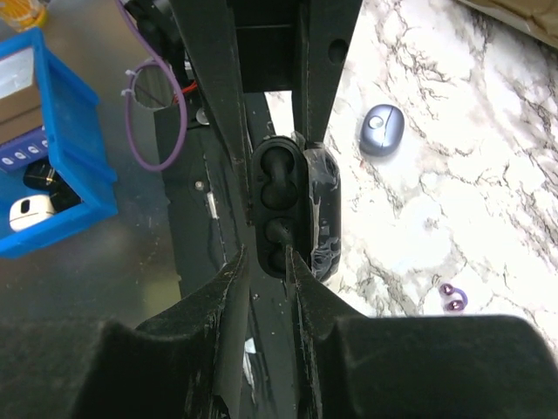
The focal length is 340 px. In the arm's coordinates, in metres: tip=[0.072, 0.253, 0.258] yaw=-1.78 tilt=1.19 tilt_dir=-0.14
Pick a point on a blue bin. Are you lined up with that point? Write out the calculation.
Blue bin: at (72, 128)
Going straight down, the gripper lands at: (273, 262)
Offset right in the picture ≈ -0.277 m
Offset up in the picture ≈ 0.199 m
Picture right, in the arm's axes = (cos(yaw), sin(yaw)) = (cos(-1.78), sin(-1.78)) = (-0.208, -0.978)
Picture up, in the arm's axes = (-sin(yaw), cos(yaw)) = (0.978, -0.208)
Move = offset right × picture right + offset up × picture up = -0.277 × (-0.208, -0.978) + 0.199 × (0.978, -0.208) = (0.252, 0.230) m
Target = tip + move = (0.072, 0.253) + (0.252, 0.230) = (0.324, 0.483) m
Length of the move = √(0.252² + 0.230²) = 0.341 m
Lined up (within 0.02 m)? 0.341 ≥ 0.02, so no
